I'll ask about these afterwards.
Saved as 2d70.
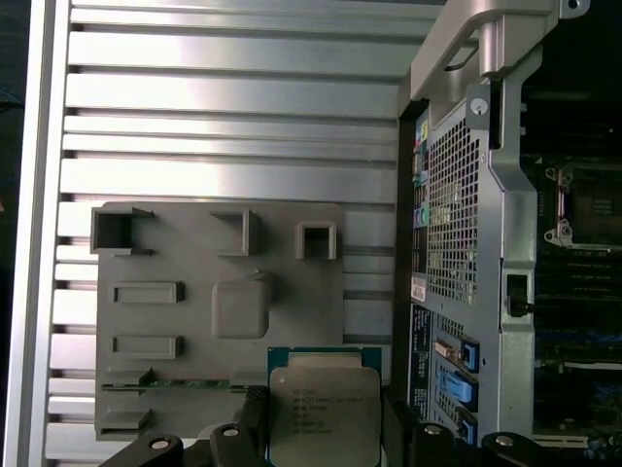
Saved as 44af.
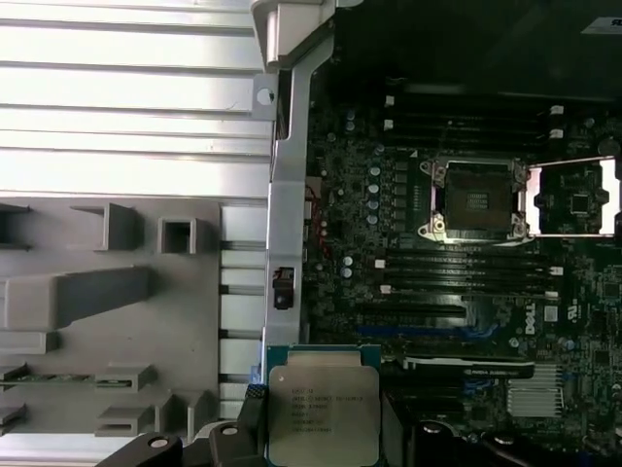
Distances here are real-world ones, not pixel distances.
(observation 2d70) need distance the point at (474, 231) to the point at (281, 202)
about 18.4 centimeters
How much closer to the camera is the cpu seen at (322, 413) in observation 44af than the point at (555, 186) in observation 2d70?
19.1 centimeters
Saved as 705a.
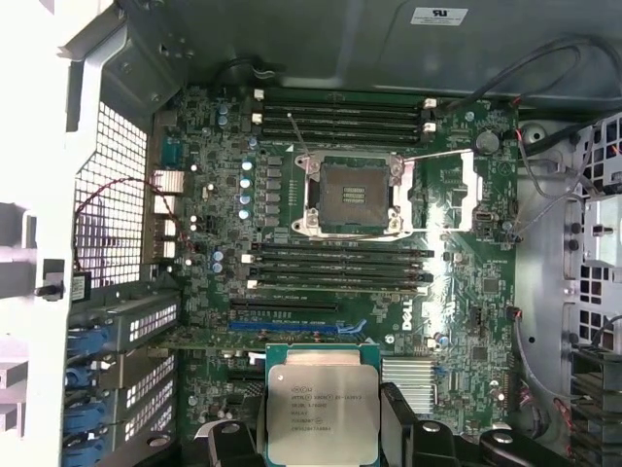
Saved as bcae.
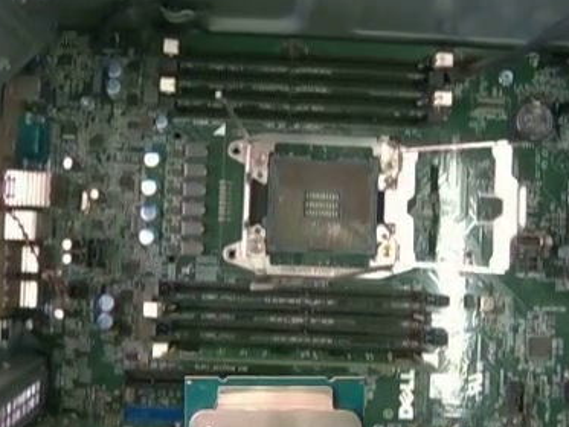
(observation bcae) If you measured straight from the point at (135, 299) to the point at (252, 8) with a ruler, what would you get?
about 16.3 centimeters
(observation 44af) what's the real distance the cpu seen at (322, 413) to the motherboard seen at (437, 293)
about 21.6 centimeters
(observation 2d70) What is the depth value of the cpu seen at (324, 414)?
about 14.1 centimeters
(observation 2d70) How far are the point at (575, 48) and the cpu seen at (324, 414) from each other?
about 28.5 centimeters
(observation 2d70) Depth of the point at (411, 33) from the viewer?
about 35.6 centimeters
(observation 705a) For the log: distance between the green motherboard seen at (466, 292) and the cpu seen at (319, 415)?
about 23.0 centimeters
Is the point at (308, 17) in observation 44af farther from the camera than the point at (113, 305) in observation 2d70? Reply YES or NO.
NO
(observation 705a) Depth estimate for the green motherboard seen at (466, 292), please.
about 33.0 centimeters
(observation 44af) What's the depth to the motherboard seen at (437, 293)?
about 32.8 centimeters
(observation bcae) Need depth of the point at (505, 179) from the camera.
about 28.3 centimeters
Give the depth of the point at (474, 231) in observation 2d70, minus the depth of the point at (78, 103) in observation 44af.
-13.9 centimeters
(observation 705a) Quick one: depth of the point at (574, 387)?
about 28.5 centimeters
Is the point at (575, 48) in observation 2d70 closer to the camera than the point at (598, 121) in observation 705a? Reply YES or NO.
YES
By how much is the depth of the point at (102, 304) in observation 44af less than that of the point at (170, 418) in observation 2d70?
7.6 centimeters
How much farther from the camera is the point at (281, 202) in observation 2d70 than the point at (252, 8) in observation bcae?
5.0 centimeters
